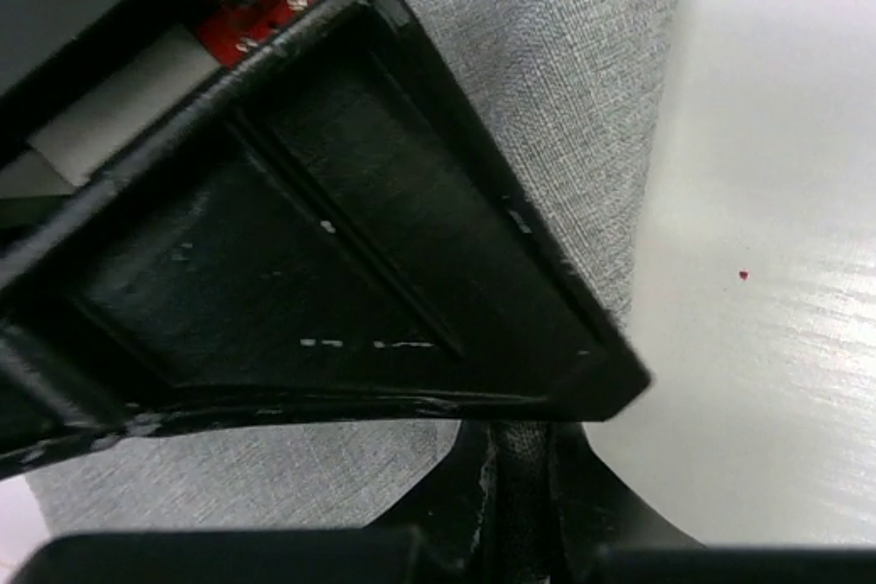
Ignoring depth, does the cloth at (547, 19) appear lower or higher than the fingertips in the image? higher
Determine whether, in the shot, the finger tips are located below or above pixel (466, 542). above
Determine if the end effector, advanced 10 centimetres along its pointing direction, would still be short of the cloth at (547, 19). nope
